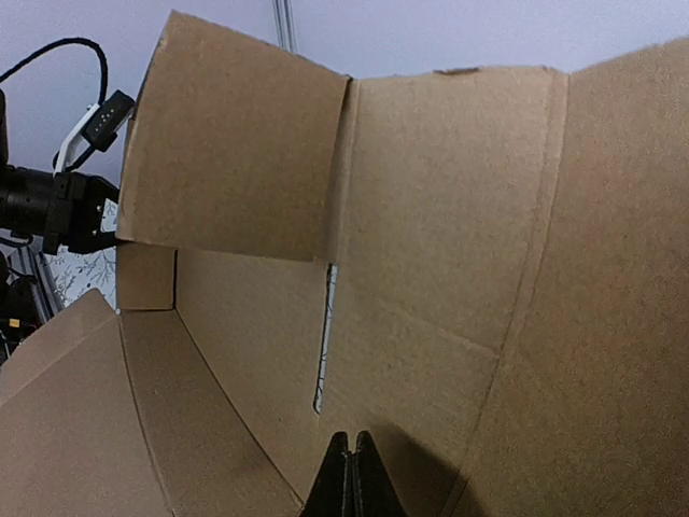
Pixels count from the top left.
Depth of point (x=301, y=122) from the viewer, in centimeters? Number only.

10.5

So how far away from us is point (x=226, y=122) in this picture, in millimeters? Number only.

92

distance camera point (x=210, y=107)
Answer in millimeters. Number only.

88

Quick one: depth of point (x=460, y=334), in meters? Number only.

0.086

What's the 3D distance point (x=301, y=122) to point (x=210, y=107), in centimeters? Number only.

2.9

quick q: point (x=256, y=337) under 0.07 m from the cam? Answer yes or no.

No.

